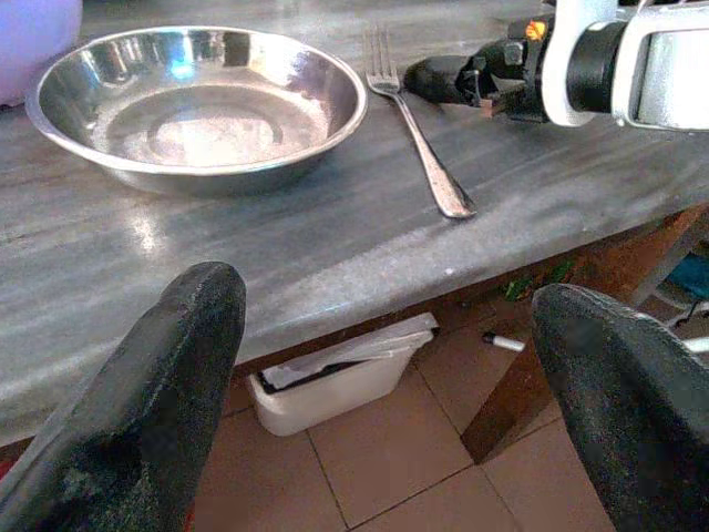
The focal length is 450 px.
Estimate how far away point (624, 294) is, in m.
0.483
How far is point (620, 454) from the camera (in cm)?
7.0
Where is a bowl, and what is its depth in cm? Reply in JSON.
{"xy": [185, 110], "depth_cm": 25.7}
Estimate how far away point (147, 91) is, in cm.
25.4
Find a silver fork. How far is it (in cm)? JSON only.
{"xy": [451, 198], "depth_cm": 22.8}
